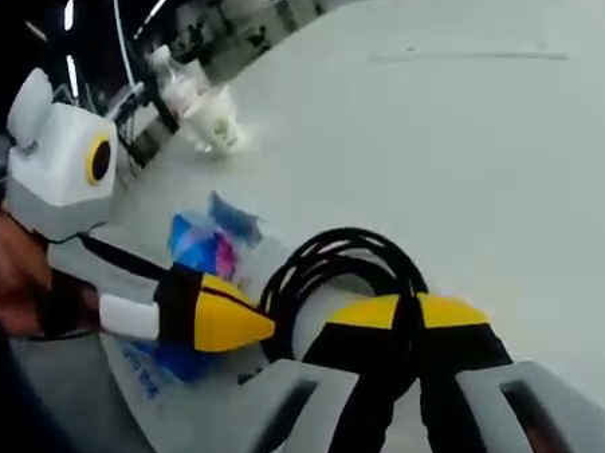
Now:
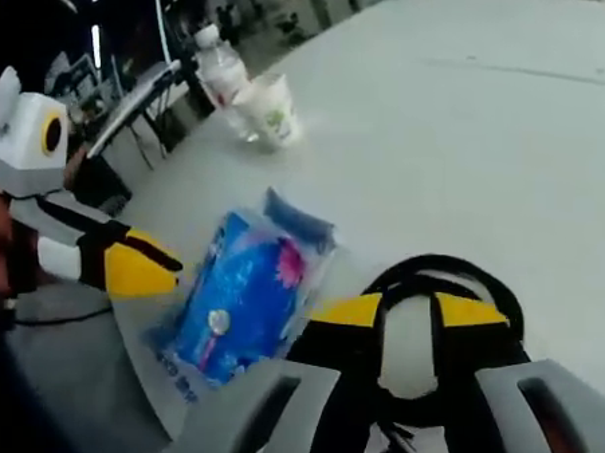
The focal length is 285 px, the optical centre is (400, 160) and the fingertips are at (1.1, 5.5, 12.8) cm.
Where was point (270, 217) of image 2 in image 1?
[213, 217]
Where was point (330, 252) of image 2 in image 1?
[258, 243]
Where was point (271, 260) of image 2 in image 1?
[210, 255]
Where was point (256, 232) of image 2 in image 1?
[197, 230]
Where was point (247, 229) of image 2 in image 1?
[190, 228]
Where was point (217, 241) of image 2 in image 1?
[169, 243]
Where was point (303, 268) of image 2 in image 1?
[235, 260]
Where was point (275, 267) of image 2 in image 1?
[214, 261]
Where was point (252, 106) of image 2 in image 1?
[201, 118]
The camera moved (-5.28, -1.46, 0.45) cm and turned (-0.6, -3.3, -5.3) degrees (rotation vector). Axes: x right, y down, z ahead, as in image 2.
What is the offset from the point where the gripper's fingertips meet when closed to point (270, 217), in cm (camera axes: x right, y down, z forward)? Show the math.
Match in image 1: (213, 217)
Lens distortion: too large to triangulate
Depth by eye ≈ 23.4 cm
Right of the camera ≈ -11.7 cm
Down from the camera ≈ 5.1 cm
Offset = (right, down, depth) - fingertips = (-11.7, 5.1, 23.4) - (1.1, 5.5, 12.8) = (-12.8, -0.4, 10.6) cm
Would the fingertips close on that exact spot? no
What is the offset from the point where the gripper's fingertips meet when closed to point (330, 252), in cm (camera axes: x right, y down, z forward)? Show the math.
Match in image 1: (258, 243)
Lens distortion: too large to triangulate
Depth by eye ≈ 19.5 cm
Right of the camera ≈ -5.1 cm
Down from the camera ≈ 6.7 cm
Offset = (right, down, depth) - fingertips = (-5.1, 6.7, 19.5) - (1.1, 5.5, 12.8) = (-6.2, 1.2, 6.7) cm
Would the fingertips close on that exact spot? no
